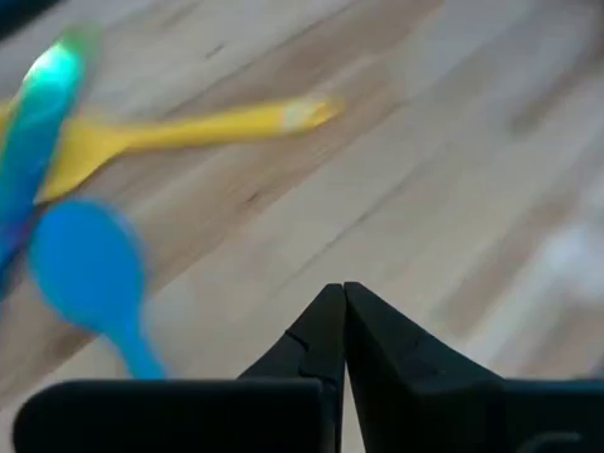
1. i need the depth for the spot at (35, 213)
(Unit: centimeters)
Roughly 19.6 centimeters
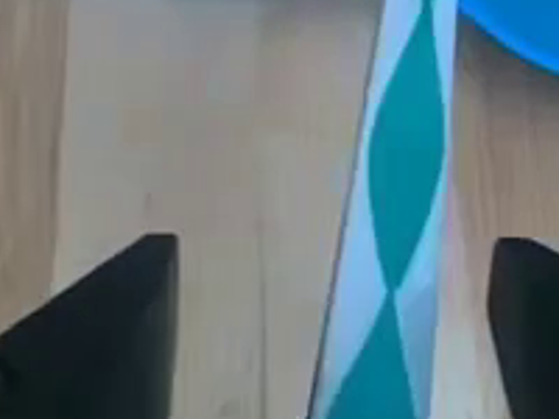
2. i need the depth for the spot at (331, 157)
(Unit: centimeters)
Roughly 20.3 centimeters
